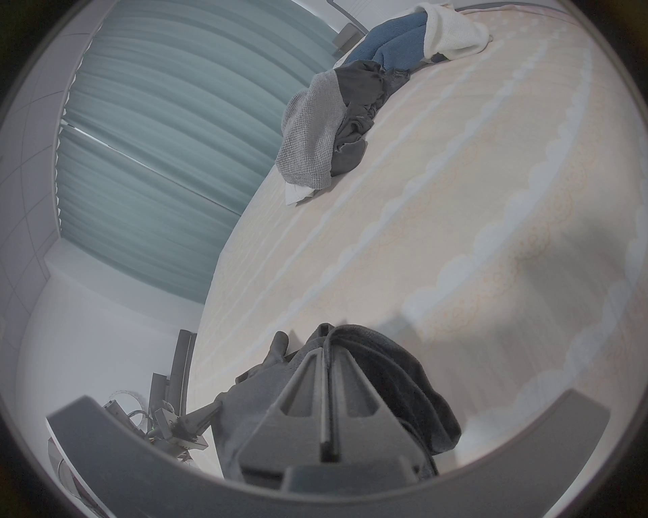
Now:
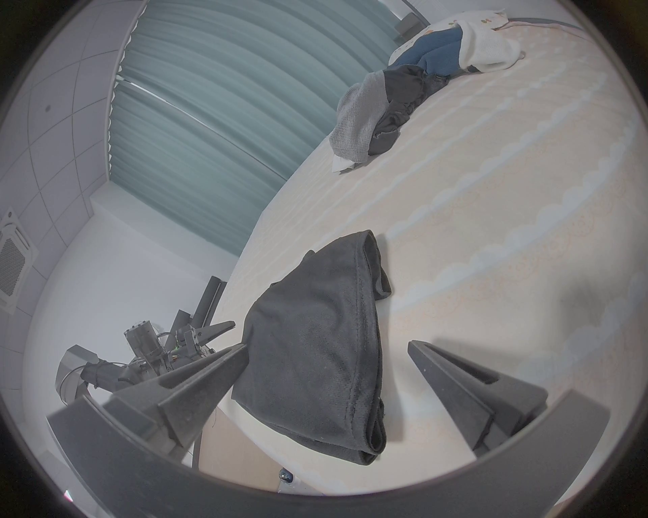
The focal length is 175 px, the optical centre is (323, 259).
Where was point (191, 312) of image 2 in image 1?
[167, 373]
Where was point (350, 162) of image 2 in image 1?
[308, 189]
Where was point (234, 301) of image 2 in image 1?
[205, 371]
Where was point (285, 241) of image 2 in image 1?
[244, 300]
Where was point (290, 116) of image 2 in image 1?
[235, 148]
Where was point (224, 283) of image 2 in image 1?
[194, 336]
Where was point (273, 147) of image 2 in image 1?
[222, 183]
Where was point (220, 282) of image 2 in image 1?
[191, 335]
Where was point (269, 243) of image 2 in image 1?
[228, 299]
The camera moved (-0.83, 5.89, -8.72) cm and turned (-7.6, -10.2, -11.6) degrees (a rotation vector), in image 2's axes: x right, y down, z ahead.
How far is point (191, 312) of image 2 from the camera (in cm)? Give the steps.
In image 1: (167, 373)
Lens distortion: too large to triangulate
Estimated depth ≈ 215.2 cm
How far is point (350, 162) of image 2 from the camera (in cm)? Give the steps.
In image 1: (308, 189)
Lens distortion: too large to triangulate
Estimated depth ≈ 31.4 cm
